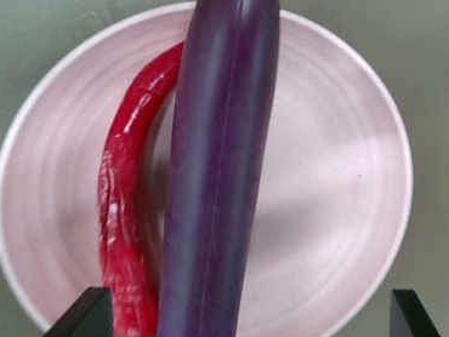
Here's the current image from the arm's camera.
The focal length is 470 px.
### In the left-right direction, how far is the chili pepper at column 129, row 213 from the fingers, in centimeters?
left 6.1

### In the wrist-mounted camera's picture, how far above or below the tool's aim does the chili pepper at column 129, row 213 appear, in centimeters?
up 1.5

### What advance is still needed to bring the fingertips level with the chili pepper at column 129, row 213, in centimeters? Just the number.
5.4

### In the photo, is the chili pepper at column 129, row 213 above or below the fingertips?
above

